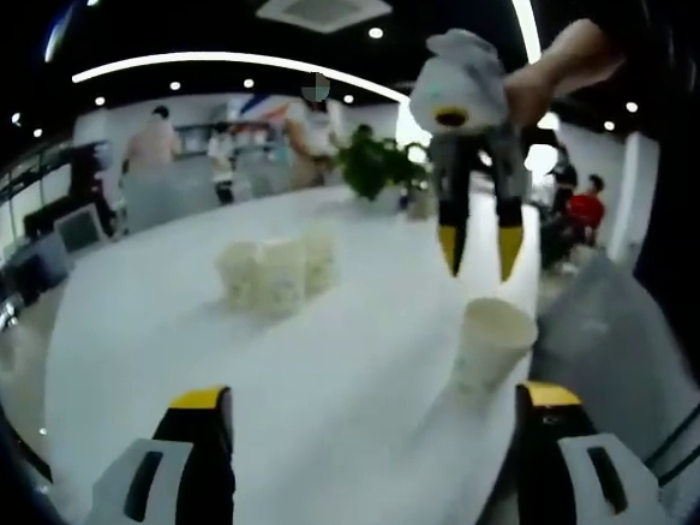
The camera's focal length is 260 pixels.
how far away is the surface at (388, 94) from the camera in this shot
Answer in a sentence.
The distance between the lens and the surface at (388, 94) is 4646 millimeters.
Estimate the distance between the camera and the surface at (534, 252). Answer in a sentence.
From the lens, the surface at (534, 252) is about 631 millimeters away.
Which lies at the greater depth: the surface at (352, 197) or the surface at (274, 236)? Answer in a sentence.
Comparing how far the surface at (352, 197) and the surface at (274, 236) are from the camera, the farther is the surface at (352, 197).
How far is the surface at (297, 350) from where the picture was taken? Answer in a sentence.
The surface at (297, 350) appears at a camera distance of 292 millimeters.
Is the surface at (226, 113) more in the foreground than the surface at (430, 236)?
No.
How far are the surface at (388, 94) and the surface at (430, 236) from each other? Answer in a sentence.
The direct distance between the surface at (388, 94) and the surface at (430, 236) works out to 5360 millimeters.
